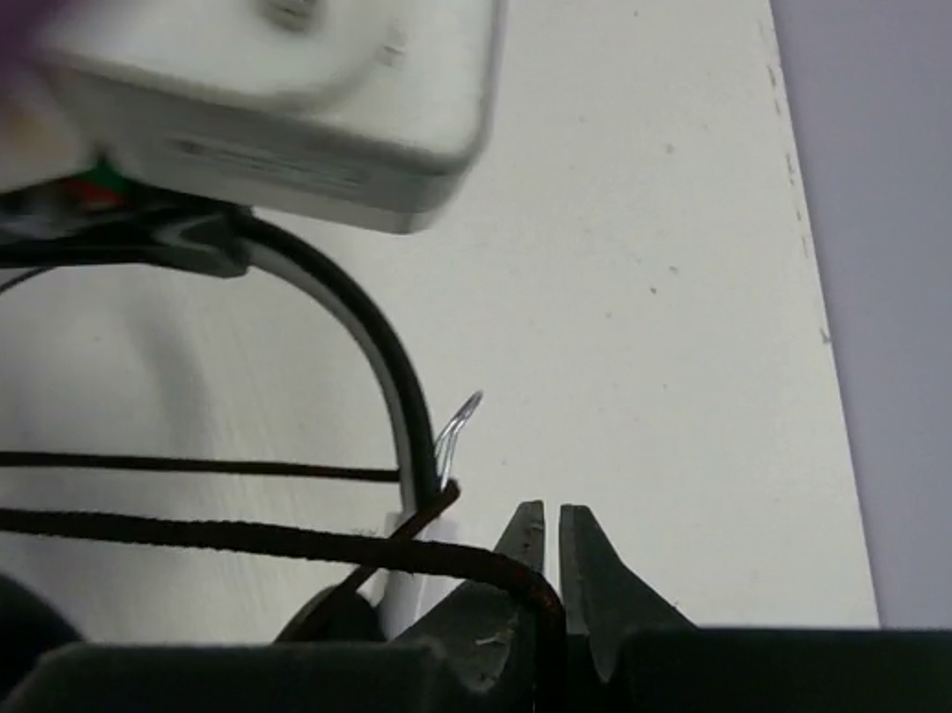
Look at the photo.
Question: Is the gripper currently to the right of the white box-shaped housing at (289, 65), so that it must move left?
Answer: yes

